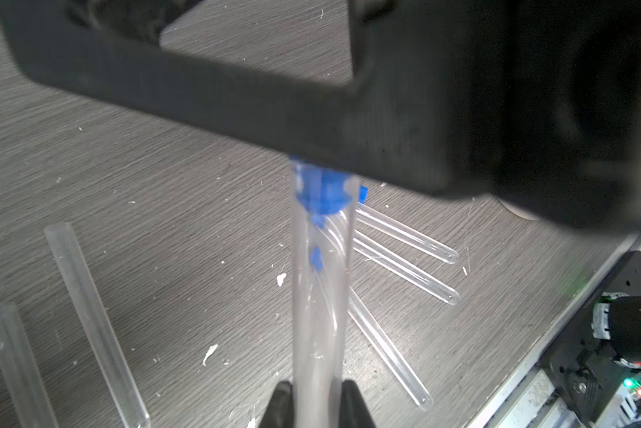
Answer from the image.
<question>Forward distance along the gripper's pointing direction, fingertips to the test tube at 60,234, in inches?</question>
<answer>Close to 4.9 in.</answer>
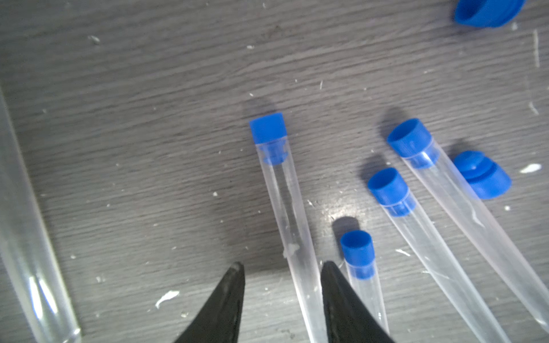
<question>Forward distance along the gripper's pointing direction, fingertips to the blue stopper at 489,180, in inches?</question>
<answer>Close to 0.5 in.</answer>
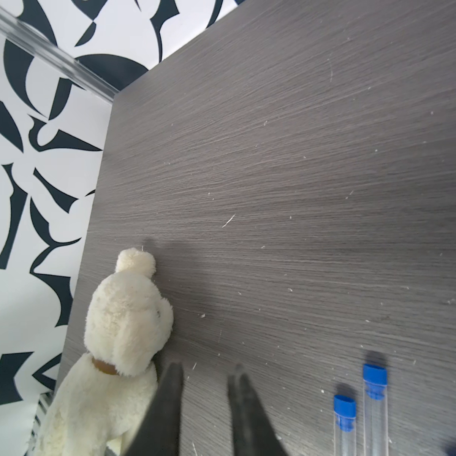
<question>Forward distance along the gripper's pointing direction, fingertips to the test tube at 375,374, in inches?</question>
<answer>Close to 2.5 in.</answer>
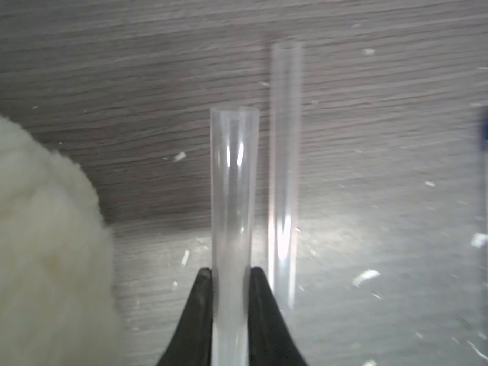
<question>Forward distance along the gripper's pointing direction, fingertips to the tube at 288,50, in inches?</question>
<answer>Close to 3.0 in.</answer>
